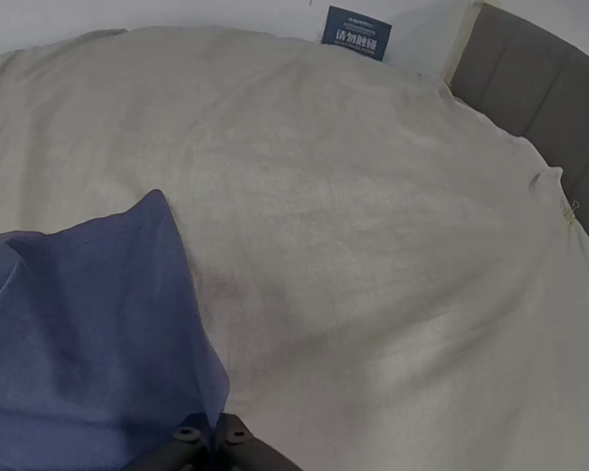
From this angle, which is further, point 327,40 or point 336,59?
point 327,40

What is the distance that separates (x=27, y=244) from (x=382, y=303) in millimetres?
218

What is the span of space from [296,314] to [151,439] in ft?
0.31

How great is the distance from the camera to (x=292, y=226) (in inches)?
7.78

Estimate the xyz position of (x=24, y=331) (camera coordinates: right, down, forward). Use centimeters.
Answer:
(-12.8, 4.3, 10.0)

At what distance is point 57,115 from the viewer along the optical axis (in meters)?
0.23

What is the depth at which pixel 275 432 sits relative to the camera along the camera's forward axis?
0.11 metres

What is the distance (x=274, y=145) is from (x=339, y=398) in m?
0.20

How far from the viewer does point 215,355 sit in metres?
0.13

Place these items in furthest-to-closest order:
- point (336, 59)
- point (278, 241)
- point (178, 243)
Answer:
point (336, 59) → point (278, 241) → point (178, 243)

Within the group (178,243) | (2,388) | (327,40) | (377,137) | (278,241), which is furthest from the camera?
(327,40)

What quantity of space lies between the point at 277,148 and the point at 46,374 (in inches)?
9.17

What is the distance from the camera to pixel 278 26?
0.68 metres

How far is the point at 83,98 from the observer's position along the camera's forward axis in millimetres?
266

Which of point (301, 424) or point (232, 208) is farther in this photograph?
point (232, 208)

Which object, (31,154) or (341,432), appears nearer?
(341,432)

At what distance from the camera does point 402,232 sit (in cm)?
22.3

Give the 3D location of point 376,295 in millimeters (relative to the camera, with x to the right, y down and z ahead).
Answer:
(50, 34, 178)

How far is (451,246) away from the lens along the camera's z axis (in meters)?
0.23

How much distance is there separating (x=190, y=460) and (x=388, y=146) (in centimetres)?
32.0

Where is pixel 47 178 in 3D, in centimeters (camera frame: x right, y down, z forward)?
(-18.1, -5.2, 17.5)

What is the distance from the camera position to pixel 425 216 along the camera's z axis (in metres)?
0.24

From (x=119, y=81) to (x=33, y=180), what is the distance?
20.6 cm
